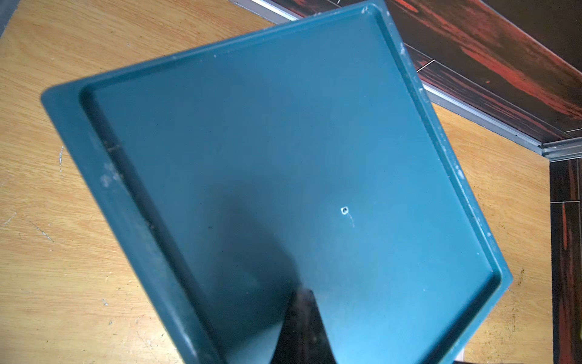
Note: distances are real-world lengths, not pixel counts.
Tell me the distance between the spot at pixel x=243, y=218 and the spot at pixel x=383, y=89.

Roughly 4.5 in.

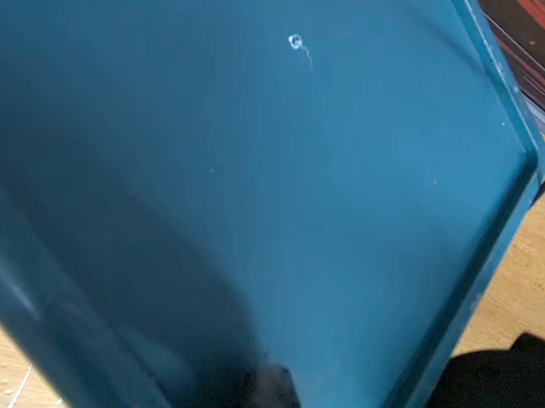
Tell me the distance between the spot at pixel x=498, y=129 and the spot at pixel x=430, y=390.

Roughly 4.2 in.

